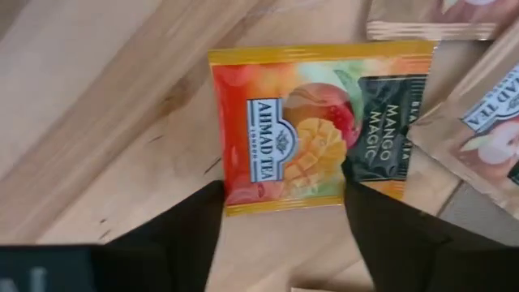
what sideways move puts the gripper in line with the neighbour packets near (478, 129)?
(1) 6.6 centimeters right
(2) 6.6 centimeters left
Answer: (1)
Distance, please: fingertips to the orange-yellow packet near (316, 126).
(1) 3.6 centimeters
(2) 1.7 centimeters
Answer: (1)
